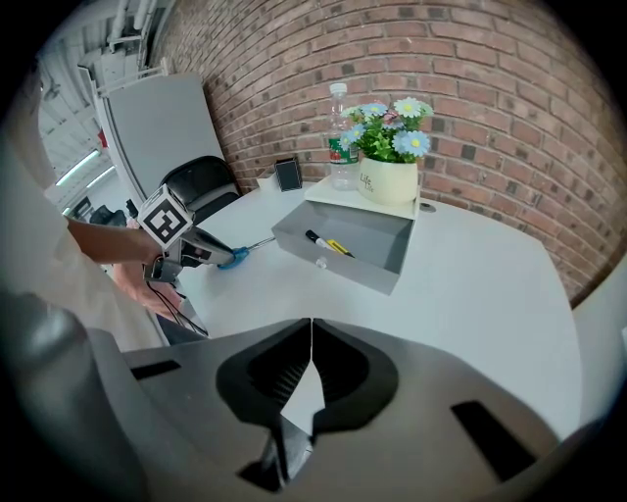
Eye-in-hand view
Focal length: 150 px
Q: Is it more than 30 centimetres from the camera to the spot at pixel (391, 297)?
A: No
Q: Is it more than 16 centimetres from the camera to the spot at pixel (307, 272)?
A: Yes
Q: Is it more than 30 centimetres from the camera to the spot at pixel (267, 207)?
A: Yes
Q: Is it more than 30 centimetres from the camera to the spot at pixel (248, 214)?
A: Yes
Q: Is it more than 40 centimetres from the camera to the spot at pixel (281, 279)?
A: No
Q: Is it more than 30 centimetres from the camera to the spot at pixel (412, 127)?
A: No
